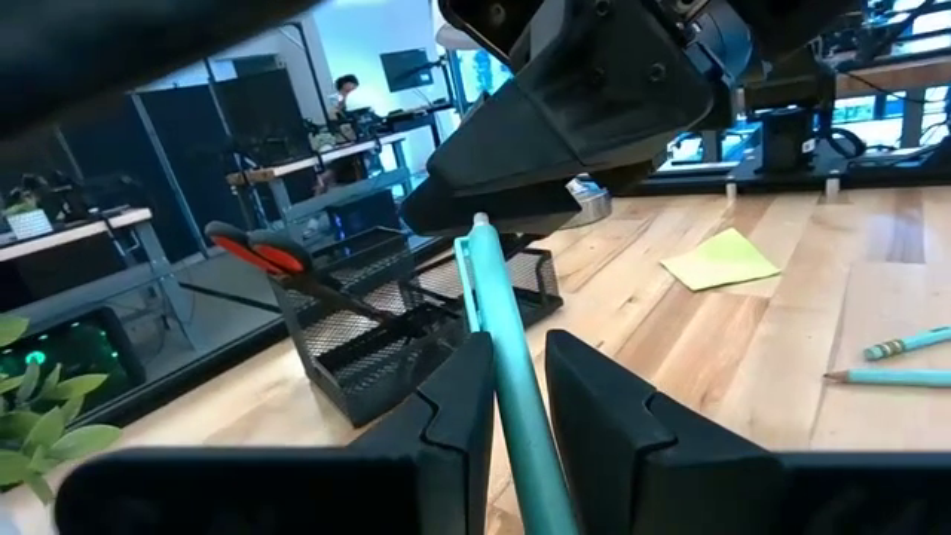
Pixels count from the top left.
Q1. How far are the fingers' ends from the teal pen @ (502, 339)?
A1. 0.7 centimetres

